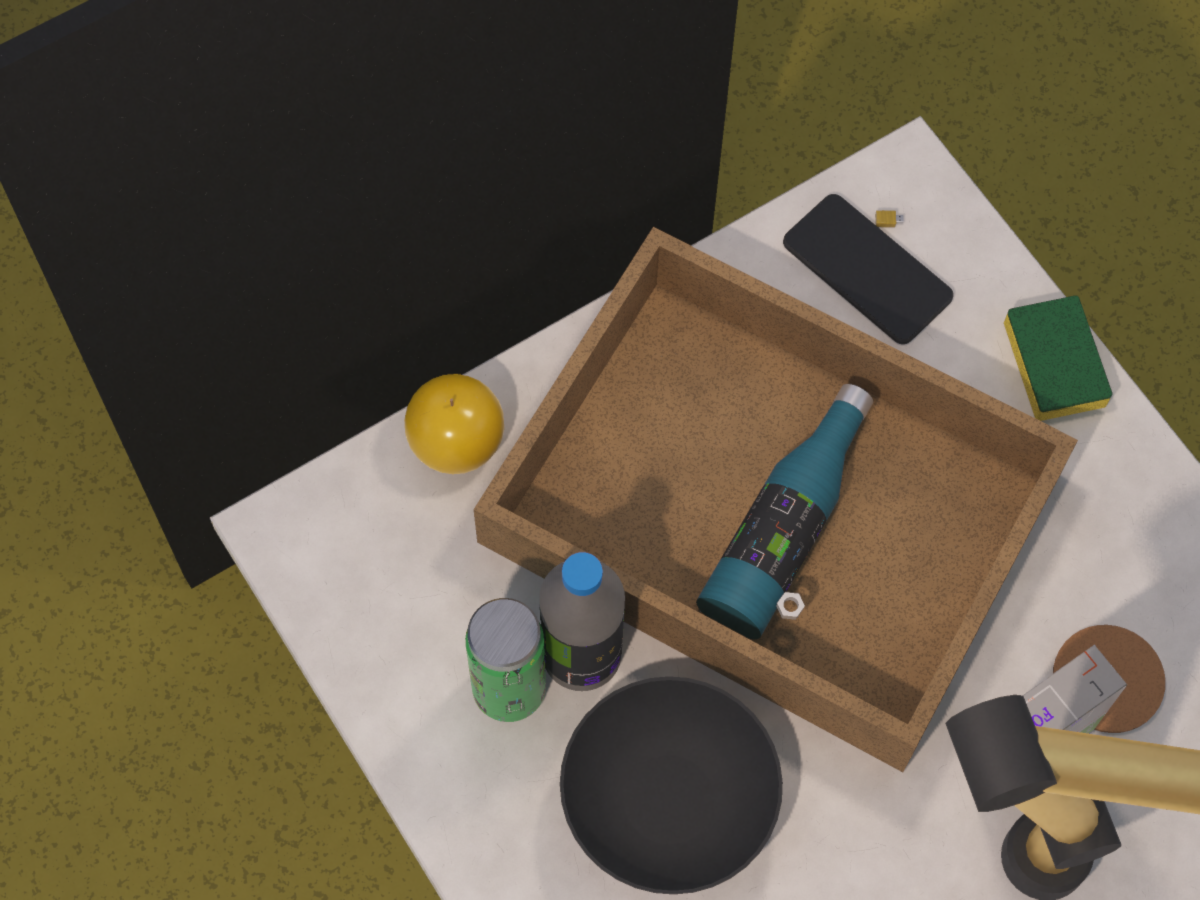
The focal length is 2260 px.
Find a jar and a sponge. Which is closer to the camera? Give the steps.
Jar: pixel (506, 659), depth ≈ 171.0 cm
Sponge: pixel (1057, 358), depth ≈ 194.7 cm
Depths: 171.0 < 194.7
Answer: jar
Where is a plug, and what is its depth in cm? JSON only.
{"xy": [887, 218], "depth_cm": 202.0}
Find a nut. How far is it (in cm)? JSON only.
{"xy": [793, 598], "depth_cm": 183.7}
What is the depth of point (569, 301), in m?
2.723
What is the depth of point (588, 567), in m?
1.688
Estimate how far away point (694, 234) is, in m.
2.771
